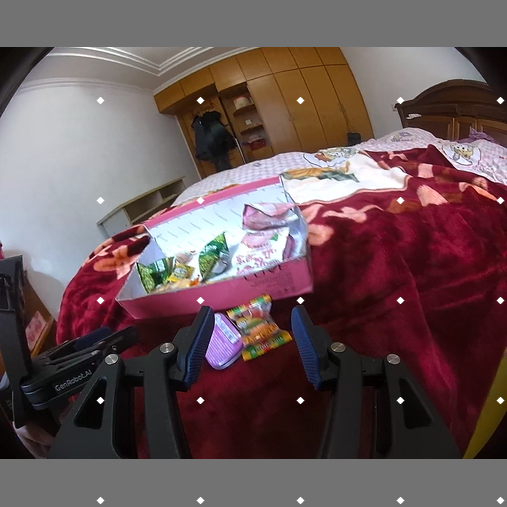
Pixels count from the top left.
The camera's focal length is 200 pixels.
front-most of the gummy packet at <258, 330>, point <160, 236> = The gummy packet at <258, 330>.
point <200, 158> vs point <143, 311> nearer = Point <143, 311>.
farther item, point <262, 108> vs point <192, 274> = Point <262, 108>.
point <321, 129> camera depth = 221.7 cm.
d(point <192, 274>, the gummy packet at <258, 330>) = 16.3 cm.
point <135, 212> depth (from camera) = 142.3 cm.
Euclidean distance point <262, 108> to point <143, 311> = 296.6 cm.
